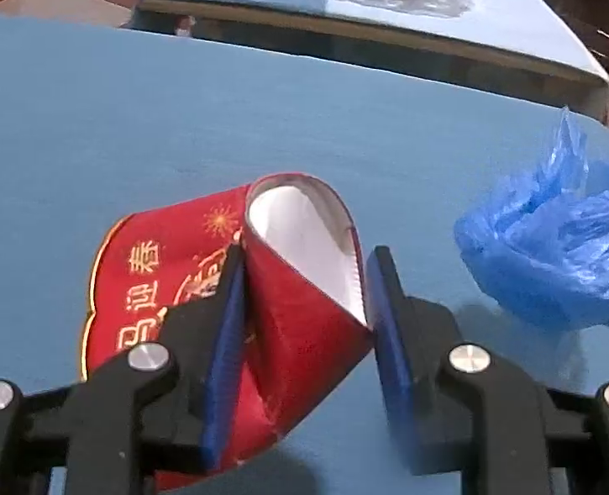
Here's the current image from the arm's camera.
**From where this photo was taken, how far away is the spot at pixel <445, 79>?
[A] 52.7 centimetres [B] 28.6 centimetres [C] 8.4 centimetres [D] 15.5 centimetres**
A

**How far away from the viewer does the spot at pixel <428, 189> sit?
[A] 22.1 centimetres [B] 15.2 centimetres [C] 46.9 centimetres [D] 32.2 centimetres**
D

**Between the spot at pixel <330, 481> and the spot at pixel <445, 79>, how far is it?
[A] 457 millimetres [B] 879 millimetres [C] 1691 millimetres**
A

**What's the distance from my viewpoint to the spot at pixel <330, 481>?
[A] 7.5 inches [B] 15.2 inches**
A

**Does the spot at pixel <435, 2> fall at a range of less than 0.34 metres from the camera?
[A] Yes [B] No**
B

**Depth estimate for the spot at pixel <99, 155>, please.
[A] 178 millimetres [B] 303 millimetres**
B

